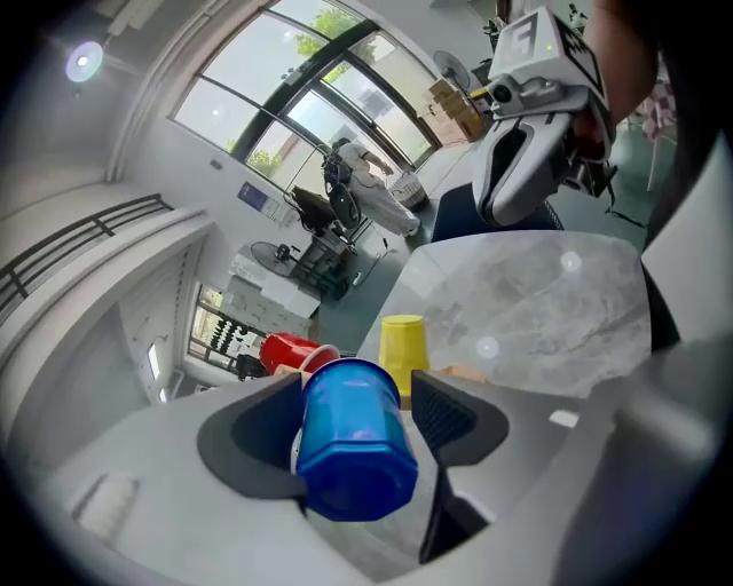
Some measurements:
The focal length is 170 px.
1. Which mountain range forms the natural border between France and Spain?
The Pyrenees
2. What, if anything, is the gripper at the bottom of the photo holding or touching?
A blue cup
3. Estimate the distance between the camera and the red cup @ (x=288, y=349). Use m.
0.16 meters.
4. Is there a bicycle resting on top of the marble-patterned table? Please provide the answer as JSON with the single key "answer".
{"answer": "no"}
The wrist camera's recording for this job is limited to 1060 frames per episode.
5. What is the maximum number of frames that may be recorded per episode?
The maximum is 1060 frames per episode.
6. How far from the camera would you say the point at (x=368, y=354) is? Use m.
0.53 meters.
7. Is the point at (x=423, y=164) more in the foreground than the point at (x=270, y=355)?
Nope.
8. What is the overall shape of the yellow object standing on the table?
The yellow object has the shape of a tapered cylinder.
